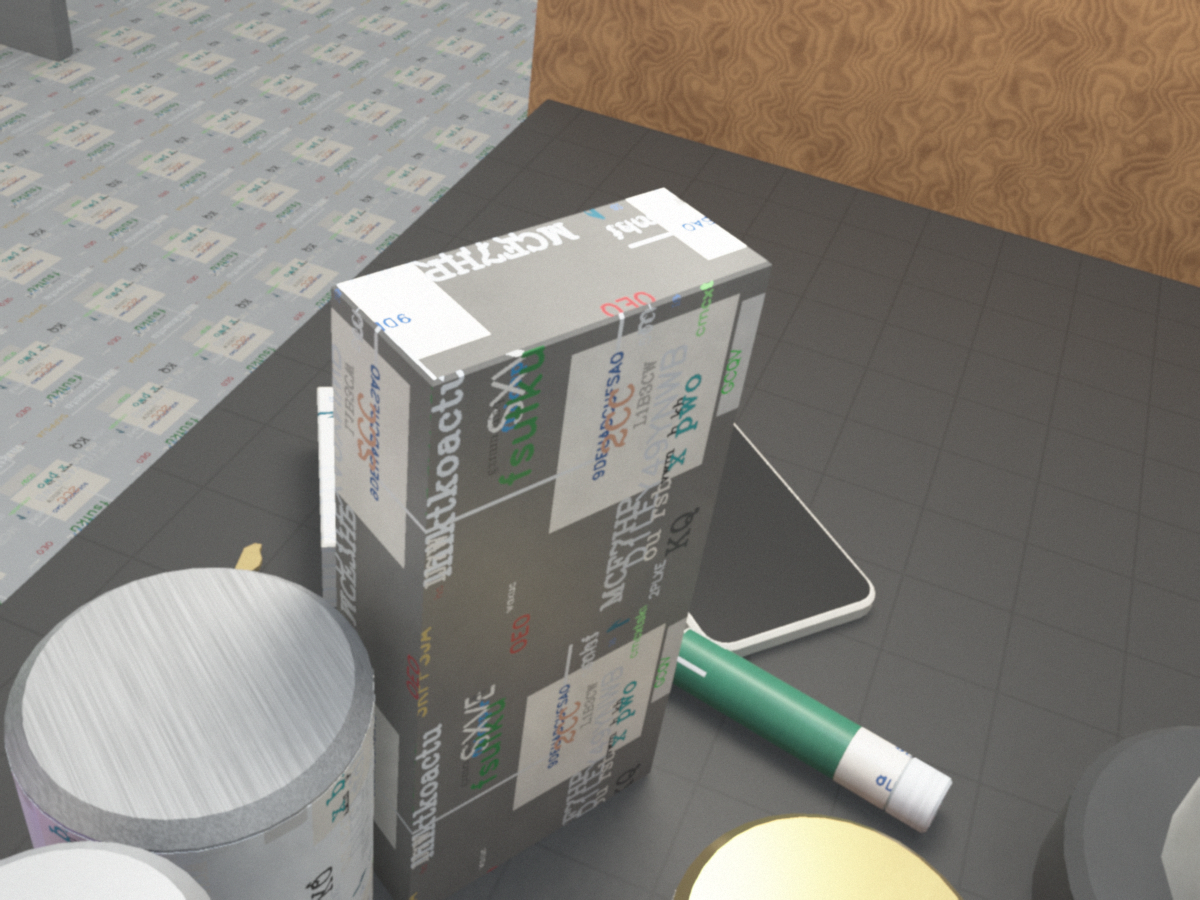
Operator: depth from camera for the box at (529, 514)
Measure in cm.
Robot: around 27.6 cm
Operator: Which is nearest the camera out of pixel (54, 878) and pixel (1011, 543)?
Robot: pixel (54, 878)
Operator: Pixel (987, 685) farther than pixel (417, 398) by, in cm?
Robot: around 20.3 cm
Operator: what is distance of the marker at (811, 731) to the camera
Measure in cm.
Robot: around 39.7 cm
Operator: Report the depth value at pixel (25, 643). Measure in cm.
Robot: around 40.7 cm
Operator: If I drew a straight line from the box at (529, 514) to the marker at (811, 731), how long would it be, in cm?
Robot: around 16.2 cm
